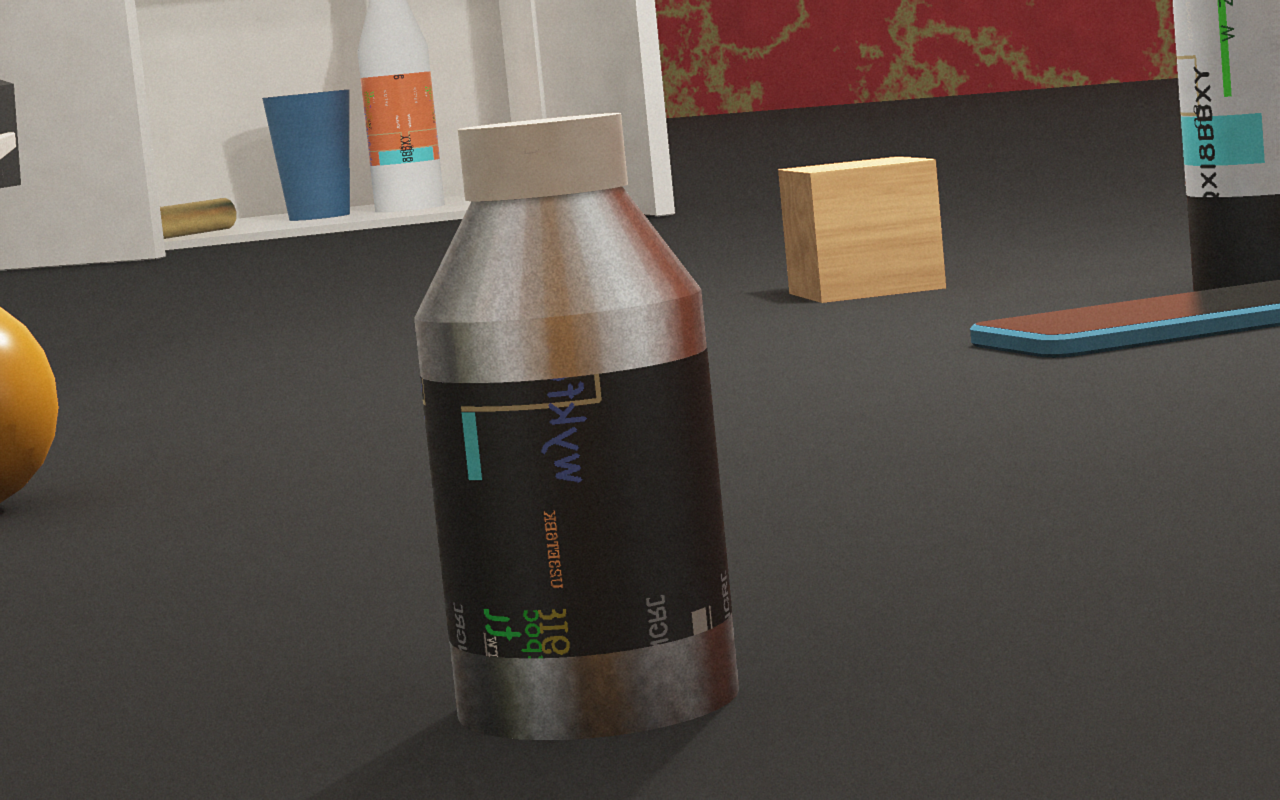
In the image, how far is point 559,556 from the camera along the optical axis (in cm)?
46.2

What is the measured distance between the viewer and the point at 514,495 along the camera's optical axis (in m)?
0.462

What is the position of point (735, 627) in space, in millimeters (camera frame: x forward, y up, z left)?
(543, -47, -20)

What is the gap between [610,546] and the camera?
1.517 ft

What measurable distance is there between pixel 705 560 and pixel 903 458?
269mm

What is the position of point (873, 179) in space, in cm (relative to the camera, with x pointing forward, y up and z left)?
(118.4, 10.0, -10.5)

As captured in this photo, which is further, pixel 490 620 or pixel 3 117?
pixel 3 117

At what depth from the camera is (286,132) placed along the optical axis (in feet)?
7.273

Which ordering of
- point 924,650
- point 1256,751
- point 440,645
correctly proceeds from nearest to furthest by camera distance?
point 1256,751 < point 924,650 < point 440,645

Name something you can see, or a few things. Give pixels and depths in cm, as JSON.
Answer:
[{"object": "cube", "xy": [862, 229], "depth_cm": 118.5}]

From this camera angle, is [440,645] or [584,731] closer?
[584,731]

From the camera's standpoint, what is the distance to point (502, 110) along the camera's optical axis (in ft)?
7.890

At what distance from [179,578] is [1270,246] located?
538 millimetres

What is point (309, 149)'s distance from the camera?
221.6 centimetres

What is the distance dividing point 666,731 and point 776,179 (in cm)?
182.5

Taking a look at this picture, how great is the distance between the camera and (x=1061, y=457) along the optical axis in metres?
0.712

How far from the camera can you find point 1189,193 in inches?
42.15
